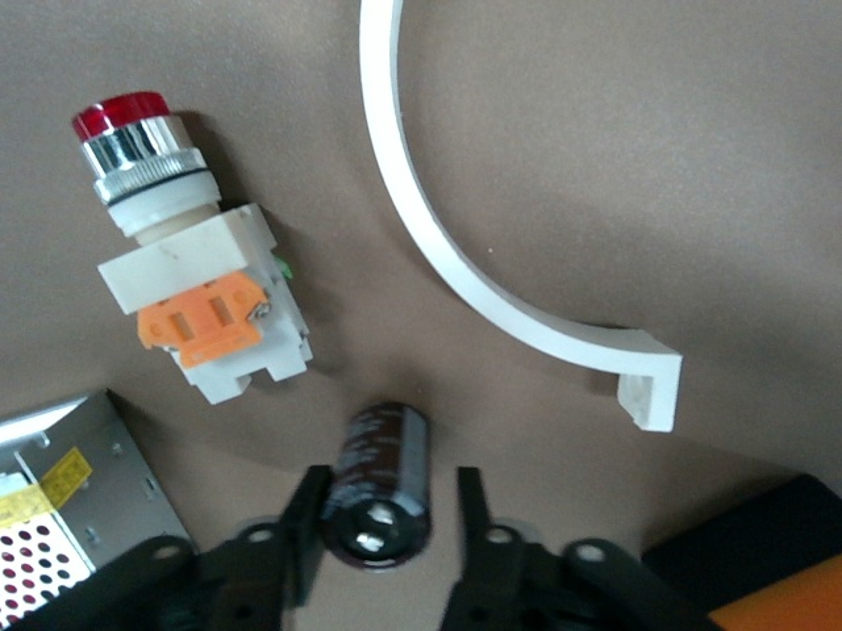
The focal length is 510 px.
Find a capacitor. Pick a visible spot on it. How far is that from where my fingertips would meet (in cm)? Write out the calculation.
Where the fingertips would meet: pixel (393, 513), depth ≈ 16.4 cm
Capacitor: pixel (375, 515), depth ≈ 13.2 cm
Forward = object depth − fingertip depth = 13.2 − 16.4 = -3.2 cm
Right of the fingertips ≈ -0.3 cm
Down from the fingertips ≈ -1.2 cm
Distance = √(forward² + right² + down²) = √((-3.2)² + (-0.3)² + (-1.2)²) = 3.4 cm
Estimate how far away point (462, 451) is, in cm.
17.6
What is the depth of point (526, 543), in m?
0.121
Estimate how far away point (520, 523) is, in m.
0.186
